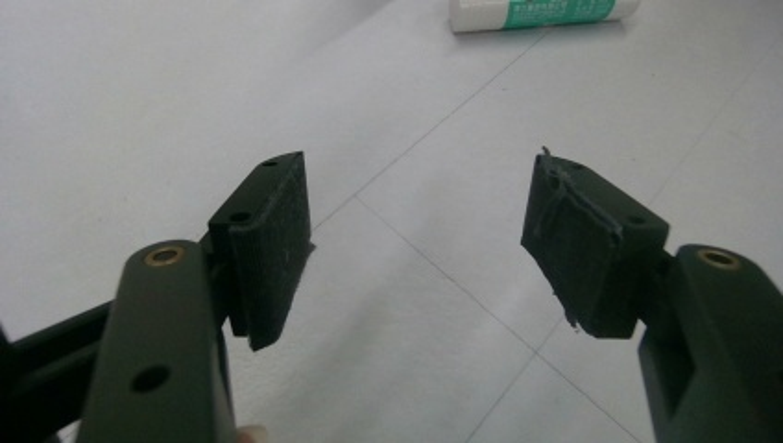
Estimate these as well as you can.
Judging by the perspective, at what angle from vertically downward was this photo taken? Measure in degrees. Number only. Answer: 28
